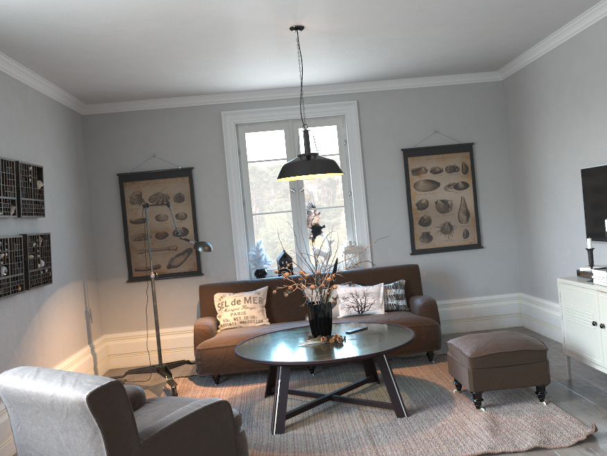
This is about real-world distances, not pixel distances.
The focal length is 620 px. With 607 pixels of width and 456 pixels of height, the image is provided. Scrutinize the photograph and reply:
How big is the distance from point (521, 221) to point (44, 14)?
488 cm

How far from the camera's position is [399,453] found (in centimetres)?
347

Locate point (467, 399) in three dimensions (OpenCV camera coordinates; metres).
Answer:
(1.14, 1.19, 4.28)

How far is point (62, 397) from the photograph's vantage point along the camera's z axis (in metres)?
2.51

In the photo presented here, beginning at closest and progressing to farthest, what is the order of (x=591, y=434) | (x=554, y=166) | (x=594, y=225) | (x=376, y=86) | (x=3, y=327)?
(x=591, y=434)
(x=3, y=327)
(x=594, y=225)
(x=554, y=166)
(x=376, y=86)

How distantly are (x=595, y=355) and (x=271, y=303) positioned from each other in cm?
287

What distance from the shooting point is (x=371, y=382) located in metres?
4.94

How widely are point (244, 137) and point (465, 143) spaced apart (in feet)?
7.75

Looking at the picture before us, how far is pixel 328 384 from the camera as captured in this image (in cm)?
502

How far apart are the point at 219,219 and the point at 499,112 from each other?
321cm

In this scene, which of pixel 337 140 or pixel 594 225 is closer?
pixel 594 225

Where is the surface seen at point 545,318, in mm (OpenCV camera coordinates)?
(2358, 876, 5981)

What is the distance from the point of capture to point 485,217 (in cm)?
662

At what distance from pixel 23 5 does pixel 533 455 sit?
3783 millimetres

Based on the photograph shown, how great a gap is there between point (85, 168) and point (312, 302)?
3191 millimetres

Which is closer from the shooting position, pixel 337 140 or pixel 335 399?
pixel 335 399

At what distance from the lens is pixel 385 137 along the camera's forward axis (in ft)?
21.5

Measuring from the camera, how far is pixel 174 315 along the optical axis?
649 centimetres

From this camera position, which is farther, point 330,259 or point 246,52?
point 330,259

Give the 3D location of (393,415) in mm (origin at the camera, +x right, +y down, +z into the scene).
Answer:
(599, 1246, 4106)

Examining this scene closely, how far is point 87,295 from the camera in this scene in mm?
6066

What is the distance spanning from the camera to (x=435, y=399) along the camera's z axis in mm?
4364

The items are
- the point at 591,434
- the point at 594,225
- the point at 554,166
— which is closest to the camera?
the point at 591,434
